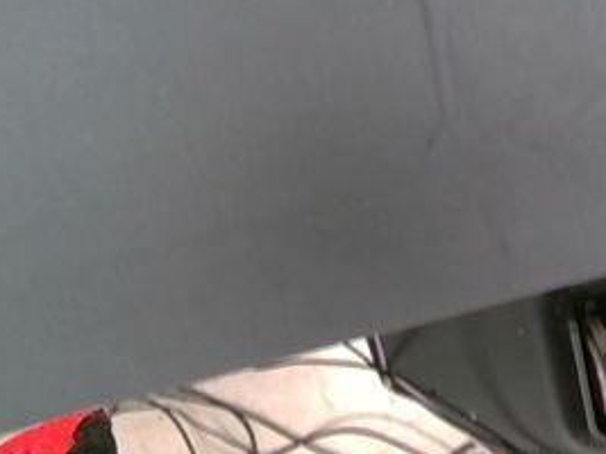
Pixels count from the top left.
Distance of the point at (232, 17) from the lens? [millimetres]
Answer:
286 millimetres
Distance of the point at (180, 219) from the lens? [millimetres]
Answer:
313 millimetres
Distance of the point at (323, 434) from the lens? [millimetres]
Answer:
1435 millimetres
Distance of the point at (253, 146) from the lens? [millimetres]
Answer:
303 millimetres
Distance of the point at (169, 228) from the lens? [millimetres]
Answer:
315 millimetres
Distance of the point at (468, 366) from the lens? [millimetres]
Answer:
997 millimetres
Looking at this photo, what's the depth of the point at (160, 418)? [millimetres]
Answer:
1449 millimetres
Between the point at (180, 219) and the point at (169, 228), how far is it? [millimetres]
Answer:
5 millimetres
